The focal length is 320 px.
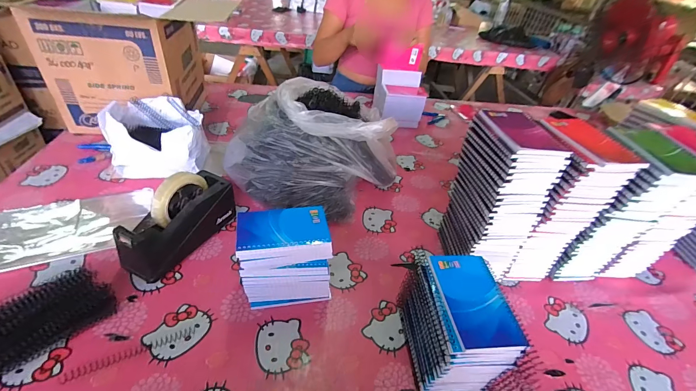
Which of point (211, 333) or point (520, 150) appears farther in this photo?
point (211, 333)

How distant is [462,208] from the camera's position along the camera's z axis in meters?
0.59

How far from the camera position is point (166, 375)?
0.43 meters

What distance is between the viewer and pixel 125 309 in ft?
1.64

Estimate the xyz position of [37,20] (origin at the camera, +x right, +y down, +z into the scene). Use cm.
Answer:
(-68.2, -38.6, 70.5)

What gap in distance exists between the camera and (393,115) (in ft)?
3.53

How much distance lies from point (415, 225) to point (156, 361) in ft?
1.74

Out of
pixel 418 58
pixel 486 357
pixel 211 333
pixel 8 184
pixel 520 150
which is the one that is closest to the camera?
pixel 486 357

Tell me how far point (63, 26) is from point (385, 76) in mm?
850

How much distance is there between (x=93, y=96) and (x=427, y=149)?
0.92 meters

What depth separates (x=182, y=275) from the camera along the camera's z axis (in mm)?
559

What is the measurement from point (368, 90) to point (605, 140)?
3.219ft

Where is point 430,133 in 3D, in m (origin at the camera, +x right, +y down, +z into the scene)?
(0.289, -0.217, 1.125)

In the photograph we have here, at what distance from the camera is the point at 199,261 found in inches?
23.11

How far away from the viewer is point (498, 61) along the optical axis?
2.34 metres

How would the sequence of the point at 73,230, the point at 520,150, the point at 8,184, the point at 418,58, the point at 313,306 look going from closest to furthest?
the point at 520,150 < the point at 313,306 < the point at 73,230 < the point at 8,184 < the point at 418,58

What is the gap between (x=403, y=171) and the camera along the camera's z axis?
90.2 cm

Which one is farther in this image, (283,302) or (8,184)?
(8,184)

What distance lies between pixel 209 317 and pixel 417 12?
4.059 feet

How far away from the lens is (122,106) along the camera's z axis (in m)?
0.79

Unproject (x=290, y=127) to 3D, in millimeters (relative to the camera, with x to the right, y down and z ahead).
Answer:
(-116, -136, 645)

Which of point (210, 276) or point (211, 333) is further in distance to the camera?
point (210, 276)

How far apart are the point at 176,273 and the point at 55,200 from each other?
0.37m
